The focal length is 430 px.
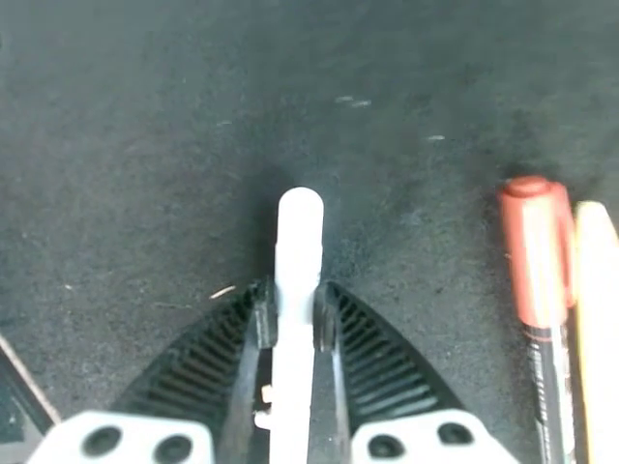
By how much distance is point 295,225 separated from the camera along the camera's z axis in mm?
129

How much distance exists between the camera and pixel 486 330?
0.145 metres

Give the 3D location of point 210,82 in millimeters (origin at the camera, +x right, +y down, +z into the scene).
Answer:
(-28, -38, 113)

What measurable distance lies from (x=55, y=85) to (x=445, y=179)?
10.6cm

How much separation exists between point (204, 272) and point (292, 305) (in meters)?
0.029

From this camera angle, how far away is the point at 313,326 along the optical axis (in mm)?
132

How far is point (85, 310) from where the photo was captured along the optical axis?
0.140 metres

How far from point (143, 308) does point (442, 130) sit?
0.347 feet

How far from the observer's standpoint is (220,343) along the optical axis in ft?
0.350

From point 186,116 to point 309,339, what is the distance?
0.244 feet

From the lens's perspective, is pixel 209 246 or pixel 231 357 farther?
pixel 209 246

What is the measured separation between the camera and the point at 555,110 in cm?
11.7

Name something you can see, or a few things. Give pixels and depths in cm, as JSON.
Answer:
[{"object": "white pen", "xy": [298, 226], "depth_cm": 12.9}]

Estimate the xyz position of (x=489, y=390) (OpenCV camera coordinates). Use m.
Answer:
(0.060, 0.056, 0.155)

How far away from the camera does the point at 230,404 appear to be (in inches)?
3.49

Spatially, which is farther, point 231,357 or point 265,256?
point 265,256

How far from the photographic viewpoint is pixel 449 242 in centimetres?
13.2
